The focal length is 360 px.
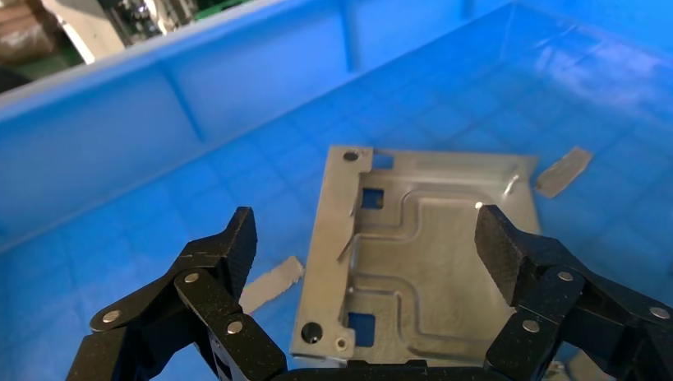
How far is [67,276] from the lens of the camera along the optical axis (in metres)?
0.250

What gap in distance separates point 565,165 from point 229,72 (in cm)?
27.0

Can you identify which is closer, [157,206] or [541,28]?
[157,206]

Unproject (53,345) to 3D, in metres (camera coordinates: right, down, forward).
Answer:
(-0.175, 0.095, 0.219)

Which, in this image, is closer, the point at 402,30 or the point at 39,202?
the point at 39,202

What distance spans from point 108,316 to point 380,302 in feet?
0.498

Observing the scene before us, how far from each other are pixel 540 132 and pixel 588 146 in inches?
1.45

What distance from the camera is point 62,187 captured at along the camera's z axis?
0.266 metres

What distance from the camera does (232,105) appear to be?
304 mm

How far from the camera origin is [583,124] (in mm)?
295

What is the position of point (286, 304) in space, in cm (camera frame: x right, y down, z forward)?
(-3.1, 7.1, 22.2)

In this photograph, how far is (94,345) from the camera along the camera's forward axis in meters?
0.085

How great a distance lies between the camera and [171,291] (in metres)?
0.108

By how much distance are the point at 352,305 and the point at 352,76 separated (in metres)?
0.235

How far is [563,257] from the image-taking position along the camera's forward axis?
11.7 cm

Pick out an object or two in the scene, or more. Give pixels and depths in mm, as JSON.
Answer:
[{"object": "metal plate", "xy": [426, 256], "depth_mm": 230}]

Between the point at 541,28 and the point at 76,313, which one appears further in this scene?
the point at 541,28

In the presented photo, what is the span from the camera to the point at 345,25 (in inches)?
12.47
